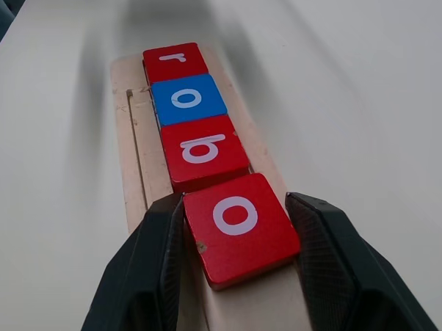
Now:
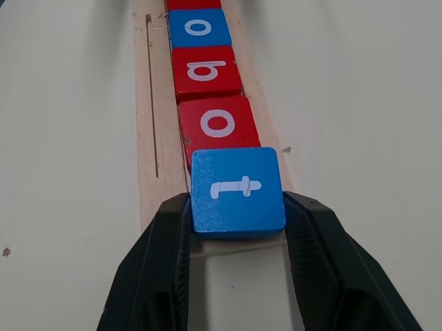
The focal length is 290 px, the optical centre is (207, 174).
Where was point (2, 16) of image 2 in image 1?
out of view
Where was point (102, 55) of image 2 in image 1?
[83, 140]
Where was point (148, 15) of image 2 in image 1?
[129, 91]
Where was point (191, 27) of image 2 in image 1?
[179, 99]
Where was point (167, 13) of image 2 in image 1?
[149, 86]
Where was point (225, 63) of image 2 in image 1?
[224, 136]
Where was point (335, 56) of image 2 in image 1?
[337, 103]
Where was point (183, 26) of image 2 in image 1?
[170, 99]
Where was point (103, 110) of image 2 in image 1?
[92, 208]
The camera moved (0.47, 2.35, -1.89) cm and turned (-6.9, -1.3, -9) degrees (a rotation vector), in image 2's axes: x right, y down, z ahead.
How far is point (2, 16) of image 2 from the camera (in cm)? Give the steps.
Match in image 1: out of view, so can't triangulate
Depth by eye ≈ 18.1 cm
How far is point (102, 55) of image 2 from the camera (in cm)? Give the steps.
Match in image 1: (83, 140)
Lens distortion: small
With the camera's turn undone = (83, 140) rotated by (6.9, 1.3, 9) degrees = (97, 86)
Parallax in y = 86 − 55 = 31 px
Pixels from centre = 86 − 174 = -88 px
Depth = (focal length × move down − pixels from centre × move ahead) / parallax = (290 × 2.35 − (-88) × (-1.89)) / 31 = (681.5 − 166.32) / 31 = 515.18 / 31 = 16.6 cm
